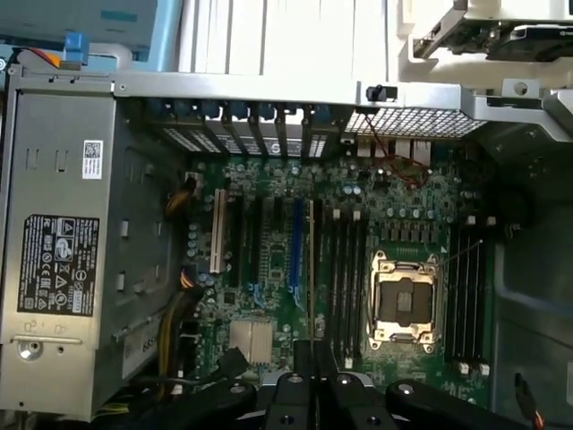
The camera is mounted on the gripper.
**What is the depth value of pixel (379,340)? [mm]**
The z-distance from the camera to pixel (379,340) is 363mm.

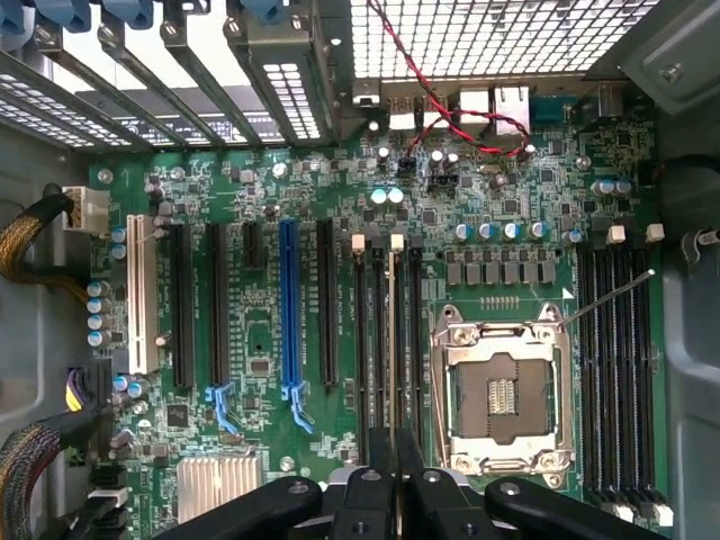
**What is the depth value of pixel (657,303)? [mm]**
The z-distance from the camera to pixel (657,303) is 245mm.

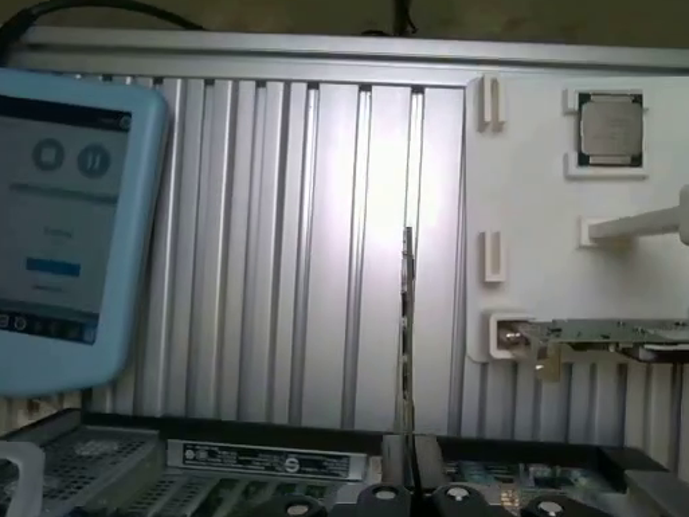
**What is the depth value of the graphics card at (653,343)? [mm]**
The z-distance from the camera to the graphics card at (653,343) is 296mm.

